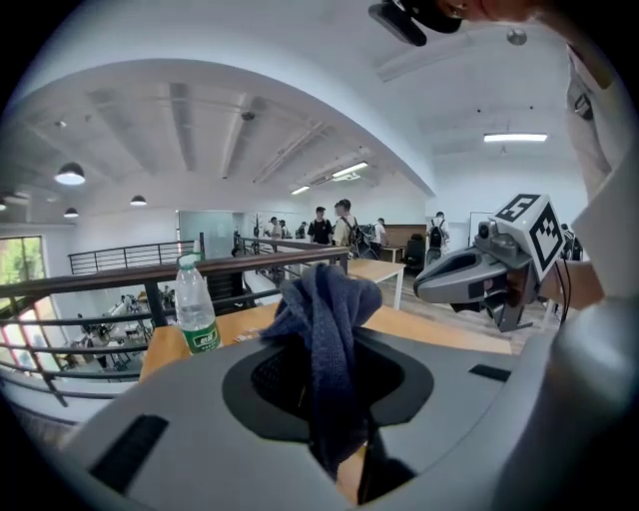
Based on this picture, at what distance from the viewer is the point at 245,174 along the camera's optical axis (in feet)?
15.611

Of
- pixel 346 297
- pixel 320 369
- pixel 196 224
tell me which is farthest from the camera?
pixel 196 224

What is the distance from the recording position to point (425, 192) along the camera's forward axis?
2907 millimetres

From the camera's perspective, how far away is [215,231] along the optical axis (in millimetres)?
4700

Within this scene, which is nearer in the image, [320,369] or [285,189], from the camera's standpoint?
[320,369]

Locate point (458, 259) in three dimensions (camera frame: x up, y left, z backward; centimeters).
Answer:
(-0.6, -17.8, -15.4)

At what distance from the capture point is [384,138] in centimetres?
138.8

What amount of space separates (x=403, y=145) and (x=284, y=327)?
2.630m

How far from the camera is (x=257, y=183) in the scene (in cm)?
517.9

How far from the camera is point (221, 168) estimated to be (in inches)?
154.86

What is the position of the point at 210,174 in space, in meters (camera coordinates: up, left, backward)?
(2.708, 3.679, -4.031)

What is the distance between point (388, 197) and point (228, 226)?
5.533 meters

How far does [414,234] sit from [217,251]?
21.019 feet

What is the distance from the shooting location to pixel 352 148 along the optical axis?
3.312m

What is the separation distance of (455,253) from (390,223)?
4.618 meters

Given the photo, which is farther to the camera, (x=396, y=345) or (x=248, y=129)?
(x=248, y=129)

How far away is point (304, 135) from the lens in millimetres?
2771

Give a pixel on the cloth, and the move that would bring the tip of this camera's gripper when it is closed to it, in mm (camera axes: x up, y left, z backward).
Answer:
(328, 330), offset (15, 4, 38)
